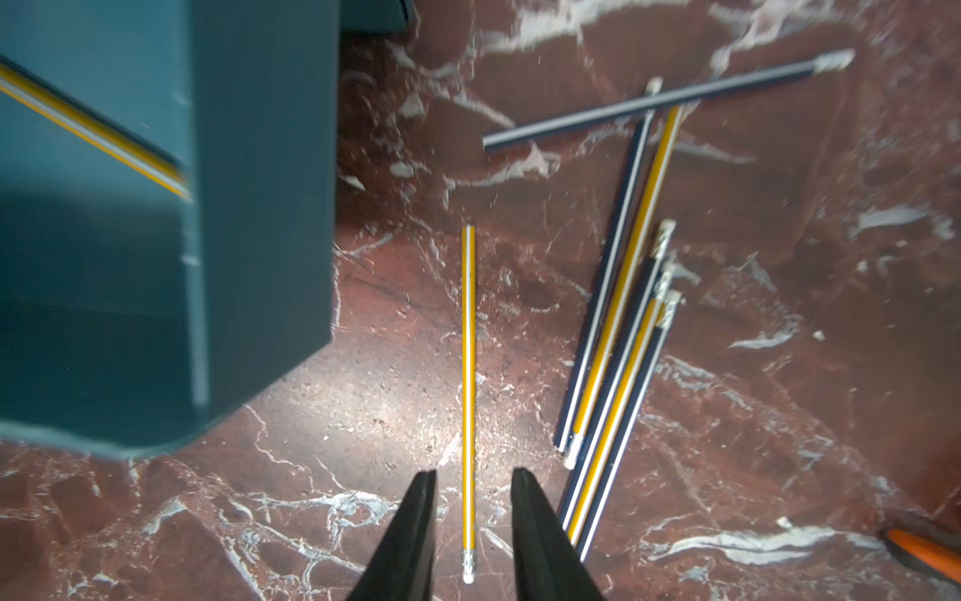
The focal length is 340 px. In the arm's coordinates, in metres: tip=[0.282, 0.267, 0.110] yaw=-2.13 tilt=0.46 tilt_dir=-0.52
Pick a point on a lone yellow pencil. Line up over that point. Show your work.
Lone yellow pencil: pixel (469, 389)
Going straight down, the gripper lands at: (477, 391)
Offset right in the image ~ -0.005 m
Offset up in the image ~ 0.000 m
Image right, in the arm's axes = (cos(yaw), sin(yaw)) = (cos(-2.13), sin(-2.13)) = (-0.531, -0.848)
Image up, in the arm's axes = (-sin(yaw), cos(yaw)) = (0.848, -0.531)
Move = offset right * image right + offset up * image up = -0.005 * (-0.531, -0.848) + 0.000 * (0.848, -0.531) = (0.003, 0.004) m
Target = tip + move = (0.282, 0.267) + (0.003, 0.004) = (0.285, 0.271) m
Distance to move = sqrt(0.003**2 + 0.004**2) = 0.005 m
Lined up before the move (within 0.02 m)? 0.005 < 0.02, so yes
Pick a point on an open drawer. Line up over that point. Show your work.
Open drawer: pixel (261, 209)
Going straight down, the gripper lands at: (477, 391)
Offset right in the image ~ -0.047 m
Offset up in the image ~ 0.068 m
Image right, in the arm's axes = (cos(yaw), sin(yaw)) = (cos(-2.13), sin(-2.13)) = (-0.531, -0.848)
Image up, in the arm's axes = (-sin(yaw), cos(yaw)) = (0.848, -0.531)
Move = offset right * image right + offset up * image up = -0.047 * (-0.531, -0.848) + 0.068 * (0.848, -0.531) = (0.083, 0.004) m
Target = tip + move = (0.282, 0.267) + (0.083, 0.004) = (0.365, 0.271) m
Distance to move = sqrt(0.083**2 + 0.004**2) = 0.083 m
Lined up before the move (within 0.02 m)? 0.083 >= 0.02, so no
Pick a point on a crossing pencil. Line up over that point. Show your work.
Crossing pencil: pixel (666, 100)
Going straight down, the gripper lands at: (477, 391)
Offset right in the image ~ 0.097 m
Offset up in the image ~ 0.145 m
Image right, in the arm's axes = (cos(yaw), sin(yaw)) = (cos(-2.13), sin(-2.13)) = (-0.531, -0.848)
Image up, in the arm's axes = (-sin(yaw), cos(yaw)) = (0.848, -0.531)
Move = offset right * image right + offset up * image up = 0.097 * (-0.531, -0.848) + 0.145 * (0.848, -0.531) = (0.071, -0.159) m
Target = tip + move = (0.282, 0.267) + (0.071, -0.159) = (0.353, 0.108) m
Distance to move = sqrt(0.071**2 + (-0.159)**2) = 0.174 m
Lined up before the move (within 0.02 m)? 0.174 >= 0.02, so no
